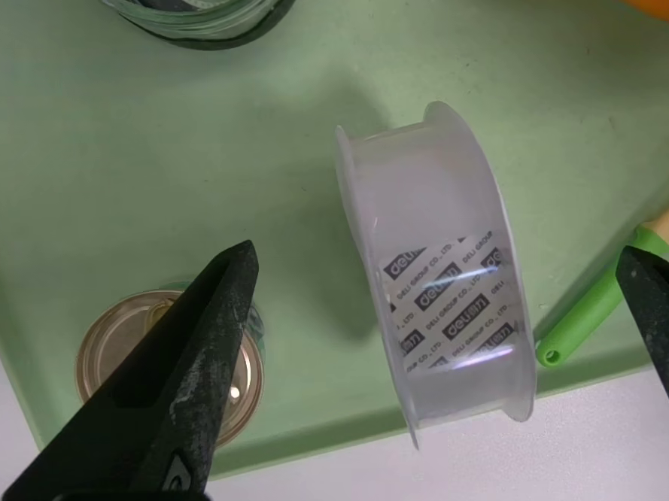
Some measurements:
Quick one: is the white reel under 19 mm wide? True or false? False.
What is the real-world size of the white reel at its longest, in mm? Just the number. 81
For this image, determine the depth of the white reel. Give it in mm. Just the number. 117
